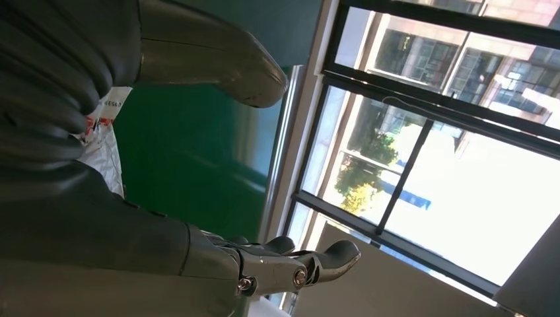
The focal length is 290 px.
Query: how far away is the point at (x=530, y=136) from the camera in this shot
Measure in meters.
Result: 1.783 m
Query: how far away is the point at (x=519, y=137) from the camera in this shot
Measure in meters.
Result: 1.802 m
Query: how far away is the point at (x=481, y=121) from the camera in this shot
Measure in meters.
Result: 1.886 m
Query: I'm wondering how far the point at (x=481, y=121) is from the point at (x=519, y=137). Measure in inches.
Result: 9.1 in
